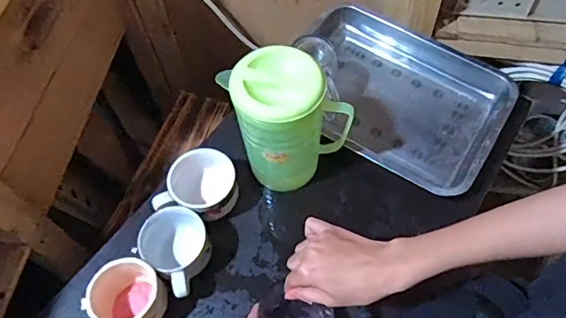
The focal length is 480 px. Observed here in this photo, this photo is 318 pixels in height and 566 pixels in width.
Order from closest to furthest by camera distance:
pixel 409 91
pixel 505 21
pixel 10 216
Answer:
pixel 10 216 < pixel 409 91 < pixel 505 21

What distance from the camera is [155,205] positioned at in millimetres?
642

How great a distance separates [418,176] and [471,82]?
21.4 cm

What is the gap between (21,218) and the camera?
70.5 centimetres

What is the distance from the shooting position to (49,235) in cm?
75.5

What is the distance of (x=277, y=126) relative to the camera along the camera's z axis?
1.779 ft

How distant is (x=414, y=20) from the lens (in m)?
0.885

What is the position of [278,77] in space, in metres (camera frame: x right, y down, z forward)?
(-0.004, -0.094, 0.544)

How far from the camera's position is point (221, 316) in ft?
2.036

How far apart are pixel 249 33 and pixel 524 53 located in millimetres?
549

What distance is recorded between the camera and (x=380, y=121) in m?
0.747

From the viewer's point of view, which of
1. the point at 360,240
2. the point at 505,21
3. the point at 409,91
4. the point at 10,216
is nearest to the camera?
the point at 360,240

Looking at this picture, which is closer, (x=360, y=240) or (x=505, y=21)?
(x=360, y=240)

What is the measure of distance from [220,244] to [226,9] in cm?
48.4

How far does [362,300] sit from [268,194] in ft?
0.953

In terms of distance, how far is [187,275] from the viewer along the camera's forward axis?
592 millimetres

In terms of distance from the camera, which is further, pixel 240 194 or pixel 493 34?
pixel 493 34

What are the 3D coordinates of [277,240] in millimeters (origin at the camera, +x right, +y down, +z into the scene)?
(-5, 110, 662)

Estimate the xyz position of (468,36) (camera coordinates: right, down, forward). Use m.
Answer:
(0.363, -0.239, 0.895)

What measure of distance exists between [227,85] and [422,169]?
1.050 feet

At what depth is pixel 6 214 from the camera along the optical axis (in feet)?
2.203

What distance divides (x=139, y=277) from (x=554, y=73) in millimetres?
864
